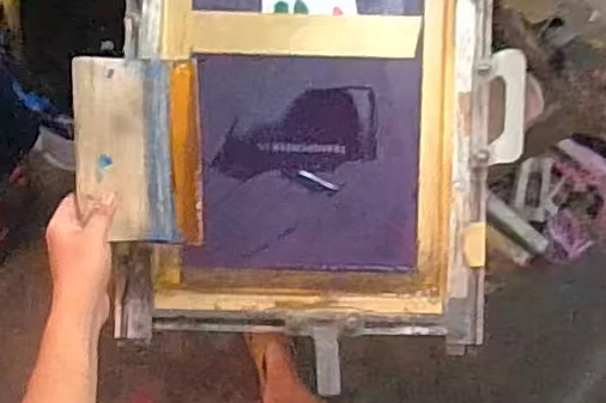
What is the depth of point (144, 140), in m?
0.654
